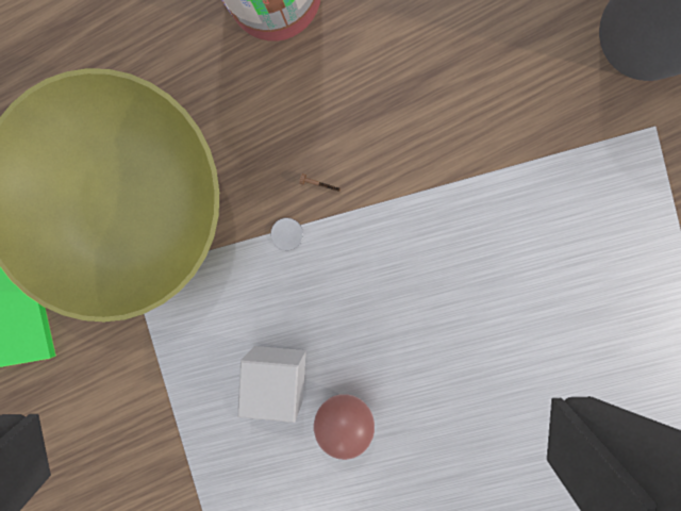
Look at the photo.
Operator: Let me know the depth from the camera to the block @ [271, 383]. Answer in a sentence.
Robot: Seen from the camera, the block @ [271, 383] lies at a depth of 0.283 m.
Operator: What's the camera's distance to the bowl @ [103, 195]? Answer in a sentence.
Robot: Seen from the camera, the bowl @ [103, 195] lies at a depth of 0.315 m.
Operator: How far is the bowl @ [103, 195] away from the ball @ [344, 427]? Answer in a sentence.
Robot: The 3D distance between the bowl @ [103, 195] and the ball @ [344, 427] comes to 0.223 m.
